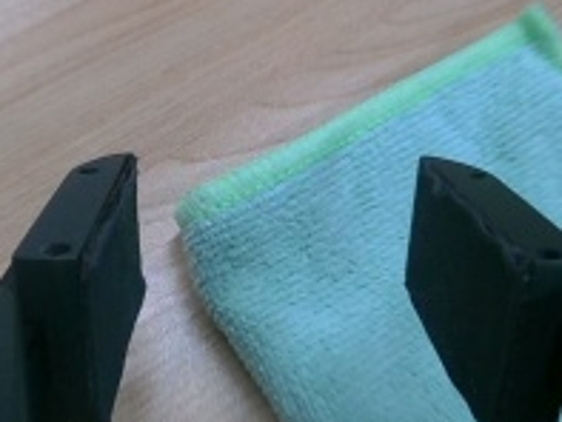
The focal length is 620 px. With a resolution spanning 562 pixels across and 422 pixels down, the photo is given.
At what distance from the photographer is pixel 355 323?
13.6 centimetres

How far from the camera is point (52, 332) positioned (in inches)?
2.95

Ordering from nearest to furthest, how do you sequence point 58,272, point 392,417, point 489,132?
point 58,272, point 392,417, point 489,132

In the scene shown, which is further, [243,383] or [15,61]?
[15,61]

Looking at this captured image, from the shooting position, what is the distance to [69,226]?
0.261ft

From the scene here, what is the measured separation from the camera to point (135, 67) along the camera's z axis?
0.553ft

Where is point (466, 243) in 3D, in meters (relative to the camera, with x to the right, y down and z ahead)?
(0.026, 0.005, 0.089)

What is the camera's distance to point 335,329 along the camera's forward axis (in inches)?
5.31

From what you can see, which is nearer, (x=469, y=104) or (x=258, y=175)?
(x=258, y=175)

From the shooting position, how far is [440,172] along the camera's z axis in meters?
0.099

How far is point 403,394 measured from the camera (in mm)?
130

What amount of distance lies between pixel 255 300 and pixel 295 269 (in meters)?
0.012

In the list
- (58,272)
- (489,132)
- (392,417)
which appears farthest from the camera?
(489,132)

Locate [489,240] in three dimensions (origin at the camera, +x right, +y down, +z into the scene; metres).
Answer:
(0.027, 0.004, 0.083)

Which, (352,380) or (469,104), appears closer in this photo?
(352,380)

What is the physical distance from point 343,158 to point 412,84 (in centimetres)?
3.3

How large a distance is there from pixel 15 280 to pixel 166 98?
0.100m

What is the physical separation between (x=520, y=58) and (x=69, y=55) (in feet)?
0.401

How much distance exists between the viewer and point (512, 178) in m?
0.160

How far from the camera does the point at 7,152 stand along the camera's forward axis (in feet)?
0.491

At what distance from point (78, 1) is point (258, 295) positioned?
0.344 ft

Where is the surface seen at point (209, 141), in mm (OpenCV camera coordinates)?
(-19, -18, 162)
